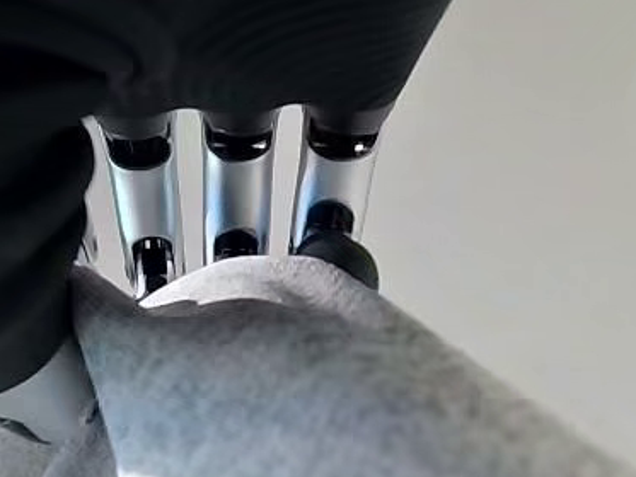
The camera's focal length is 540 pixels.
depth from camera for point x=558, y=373 51.3 cm, roughly.
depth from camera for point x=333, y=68 9.0 cm, roughly.
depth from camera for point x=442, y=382 9.5 cm, roughly.
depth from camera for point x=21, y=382 8.6 cm, roughly.
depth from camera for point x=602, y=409 50.5 cm, roughly.
